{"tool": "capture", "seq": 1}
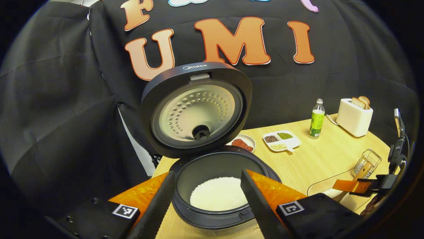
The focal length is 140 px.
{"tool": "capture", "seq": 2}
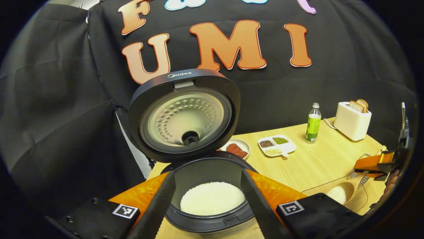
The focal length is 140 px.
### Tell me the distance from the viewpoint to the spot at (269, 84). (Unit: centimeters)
66.0 cm from the camera.

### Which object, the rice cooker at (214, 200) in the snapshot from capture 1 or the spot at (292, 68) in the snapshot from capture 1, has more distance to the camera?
The spot at (292, 68) in the snapshot from capture 1 lies farther out.

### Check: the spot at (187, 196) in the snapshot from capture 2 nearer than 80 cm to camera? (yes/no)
Yes

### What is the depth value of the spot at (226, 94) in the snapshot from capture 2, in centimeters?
About 26.4 cm.

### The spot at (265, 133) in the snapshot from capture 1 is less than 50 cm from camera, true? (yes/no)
No

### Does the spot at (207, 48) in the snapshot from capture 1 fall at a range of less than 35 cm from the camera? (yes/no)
No

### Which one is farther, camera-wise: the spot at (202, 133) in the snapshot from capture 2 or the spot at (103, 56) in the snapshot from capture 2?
That's the spot at (103, 56) in the snapshot from capture 2.

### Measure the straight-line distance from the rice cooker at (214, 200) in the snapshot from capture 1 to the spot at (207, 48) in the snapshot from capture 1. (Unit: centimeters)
That's roughly 70.9 cm.

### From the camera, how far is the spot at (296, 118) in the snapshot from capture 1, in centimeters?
Close to 73.4 cm.

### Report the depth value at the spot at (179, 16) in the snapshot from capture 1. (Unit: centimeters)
Close to 54.4 cm.

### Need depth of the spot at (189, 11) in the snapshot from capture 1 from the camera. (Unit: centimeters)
It's about 53.1 cm away.

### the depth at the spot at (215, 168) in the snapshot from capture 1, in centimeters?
Its depth is about 39.4 cm.

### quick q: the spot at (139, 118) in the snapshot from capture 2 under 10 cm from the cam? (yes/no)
No

